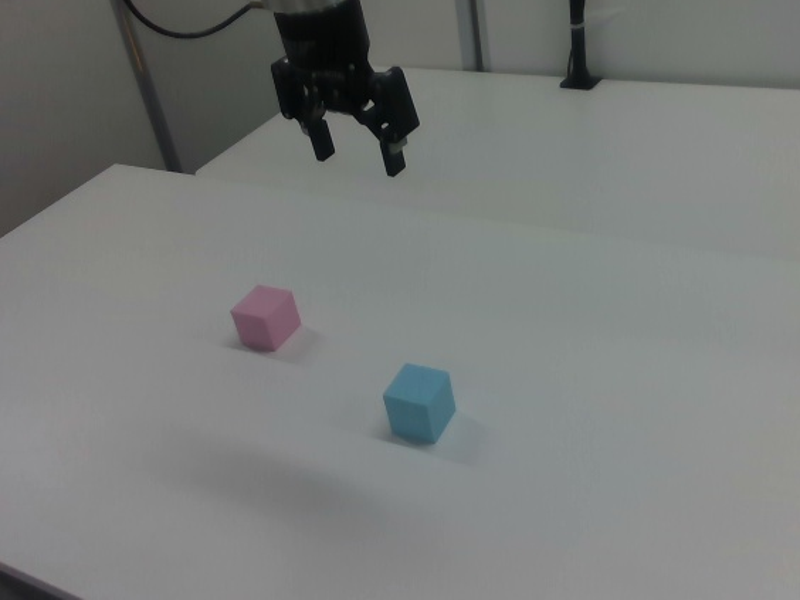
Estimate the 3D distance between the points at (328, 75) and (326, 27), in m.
0.060
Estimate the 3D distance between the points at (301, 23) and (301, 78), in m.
0.085
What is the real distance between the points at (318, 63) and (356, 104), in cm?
5.2
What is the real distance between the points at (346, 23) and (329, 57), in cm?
3.2
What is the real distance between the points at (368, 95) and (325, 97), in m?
0.042
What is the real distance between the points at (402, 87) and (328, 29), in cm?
8.0
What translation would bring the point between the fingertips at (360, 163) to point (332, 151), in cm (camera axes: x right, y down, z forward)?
-3.1, -1.6, 2.7
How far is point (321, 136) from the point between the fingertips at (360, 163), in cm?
5.0
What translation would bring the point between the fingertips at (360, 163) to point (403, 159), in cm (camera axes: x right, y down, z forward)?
4.4, 0.0, -3.6
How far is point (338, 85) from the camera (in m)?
0.769
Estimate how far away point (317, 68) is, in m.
0.742
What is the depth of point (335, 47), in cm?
73.3
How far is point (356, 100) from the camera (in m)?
0.772
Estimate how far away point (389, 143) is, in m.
0.787
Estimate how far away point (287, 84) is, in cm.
81.4
